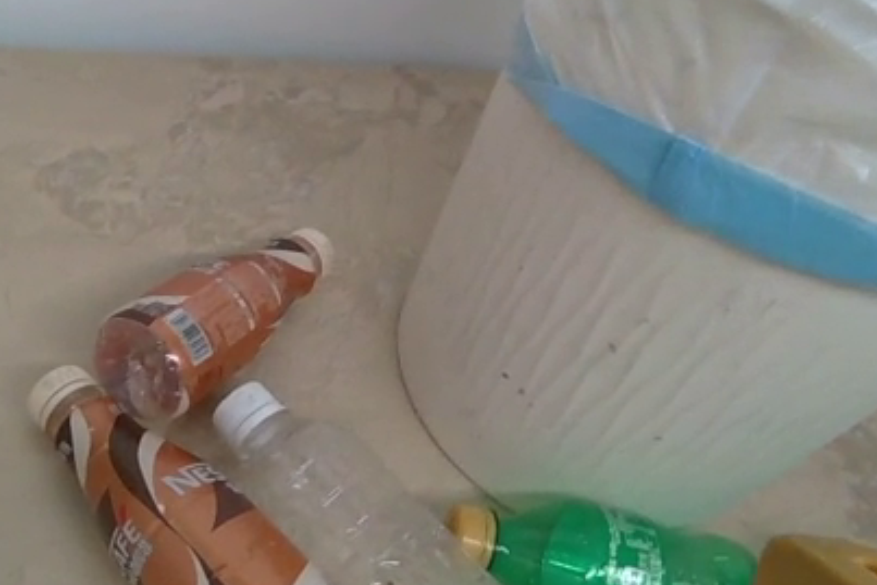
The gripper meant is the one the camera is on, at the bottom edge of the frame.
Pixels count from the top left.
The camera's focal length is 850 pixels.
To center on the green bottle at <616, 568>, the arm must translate right.
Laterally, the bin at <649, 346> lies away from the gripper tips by 13 centimeters to the right.
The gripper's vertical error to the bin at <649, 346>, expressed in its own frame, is 10 centimeters down.
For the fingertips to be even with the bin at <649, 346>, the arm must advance 22 centimeters.
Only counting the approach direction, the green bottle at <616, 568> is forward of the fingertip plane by 21 centimeters.
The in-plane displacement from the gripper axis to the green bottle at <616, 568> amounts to 13 centimeters to the right and 21 centimeters down.
